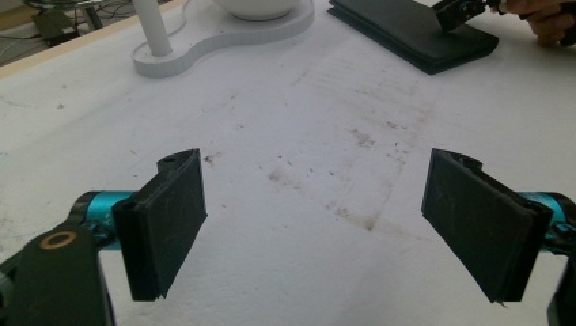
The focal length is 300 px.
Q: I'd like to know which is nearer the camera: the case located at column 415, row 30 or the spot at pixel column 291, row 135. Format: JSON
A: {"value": "spot at pixel column 291, row 135"}
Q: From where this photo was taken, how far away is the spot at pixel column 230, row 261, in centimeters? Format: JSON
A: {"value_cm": 15.7}
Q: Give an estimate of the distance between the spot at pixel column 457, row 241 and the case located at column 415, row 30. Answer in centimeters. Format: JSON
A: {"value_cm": 30.1}
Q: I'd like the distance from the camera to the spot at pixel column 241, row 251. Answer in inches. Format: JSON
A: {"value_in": 6.3}
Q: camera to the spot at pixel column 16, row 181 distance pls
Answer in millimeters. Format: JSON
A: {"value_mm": 196}
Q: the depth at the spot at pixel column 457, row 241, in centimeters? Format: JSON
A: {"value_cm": 8.9}
